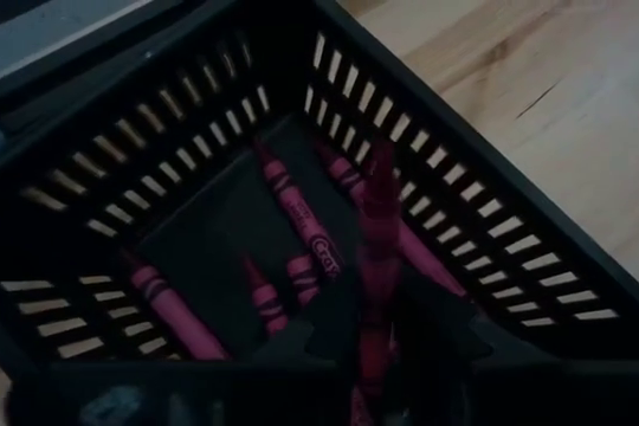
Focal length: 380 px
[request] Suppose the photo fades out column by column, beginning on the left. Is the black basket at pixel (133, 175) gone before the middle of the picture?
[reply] yes
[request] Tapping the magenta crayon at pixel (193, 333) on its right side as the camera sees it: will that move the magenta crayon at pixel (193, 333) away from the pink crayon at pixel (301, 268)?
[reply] yes
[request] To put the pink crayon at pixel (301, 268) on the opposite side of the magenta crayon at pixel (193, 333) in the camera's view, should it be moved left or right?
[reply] left
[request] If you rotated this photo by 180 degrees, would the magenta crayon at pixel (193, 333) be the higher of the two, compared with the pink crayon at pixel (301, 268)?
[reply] yes
